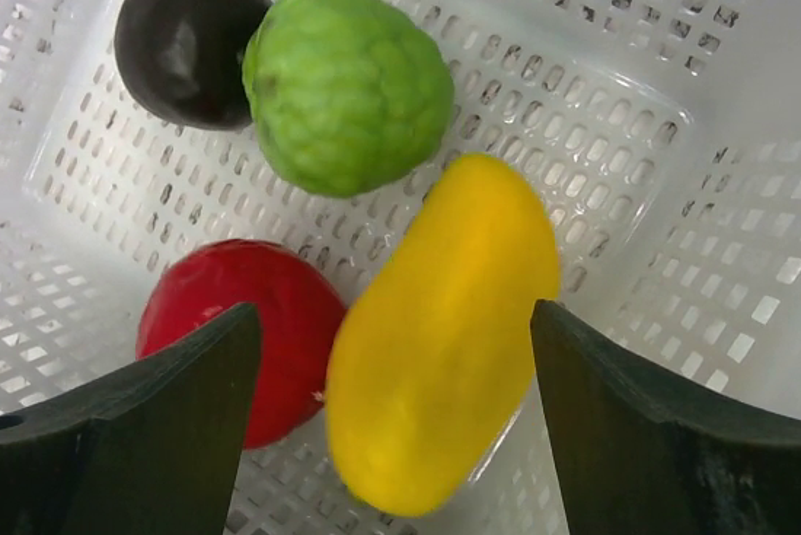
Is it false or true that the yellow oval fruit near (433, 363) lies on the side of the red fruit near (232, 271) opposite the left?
True.
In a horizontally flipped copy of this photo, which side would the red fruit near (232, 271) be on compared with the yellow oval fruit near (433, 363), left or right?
Right.
